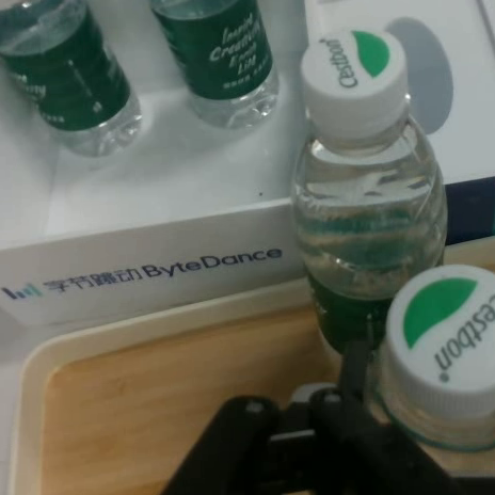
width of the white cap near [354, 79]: 31 mm
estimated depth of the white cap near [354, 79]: 189 mm
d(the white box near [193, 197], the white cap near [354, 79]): 249 mm
